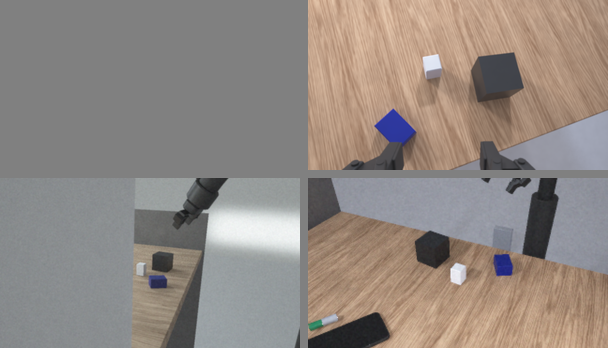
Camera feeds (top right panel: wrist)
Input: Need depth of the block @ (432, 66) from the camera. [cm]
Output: 33 centimetres
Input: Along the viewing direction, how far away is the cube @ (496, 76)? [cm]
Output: 31 centimetres
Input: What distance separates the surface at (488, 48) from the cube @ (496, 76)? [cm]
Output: 10 centimetres
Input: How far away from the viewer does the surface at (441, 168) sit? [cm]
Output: 32 centimetres
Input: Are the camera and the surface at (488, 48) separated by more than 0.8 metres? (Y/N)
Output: N
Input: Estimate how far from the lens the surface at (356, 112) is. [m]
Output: 0.33 metres
